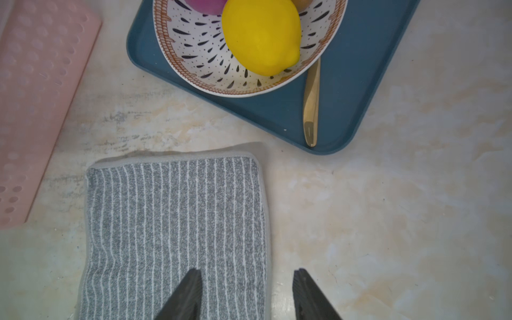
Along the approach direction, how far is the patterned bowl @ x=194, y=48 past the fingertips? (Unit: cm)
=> About 18.8 centimetres
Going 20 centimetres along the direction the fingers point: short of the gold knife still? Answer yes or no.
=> No
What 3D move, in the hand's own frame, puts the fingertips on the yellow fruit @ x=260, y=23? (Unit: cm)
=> Right: 0.4 centimetres, up: 12.2 centimetres, forward: 12.7 centimetres
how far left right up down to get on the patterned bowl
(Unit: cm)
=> Left: 7.2 centimetres, up: 11.0 centimetres
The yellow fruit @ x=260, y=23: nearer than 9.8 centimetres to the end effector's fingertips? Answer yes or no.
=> No
